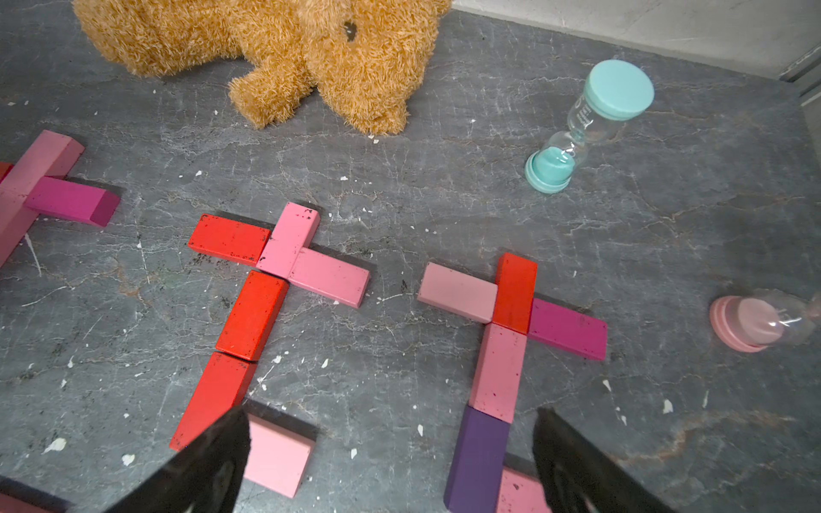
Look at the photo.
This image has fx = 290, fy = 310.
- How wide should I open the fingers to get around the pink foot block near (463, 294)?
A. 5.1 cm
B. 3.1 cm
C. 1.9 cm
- B.
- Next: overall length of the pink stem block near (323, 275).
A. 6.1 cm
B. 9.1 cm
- A.
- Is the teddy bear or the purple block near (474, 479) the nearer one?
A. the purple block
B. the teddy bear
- A.
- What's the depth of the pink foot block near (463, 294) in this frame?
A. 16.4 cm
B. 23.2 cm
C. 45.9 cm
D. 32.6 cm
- B.
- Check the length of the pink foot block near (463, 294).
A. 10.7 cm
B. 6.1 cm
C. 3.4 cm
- B.
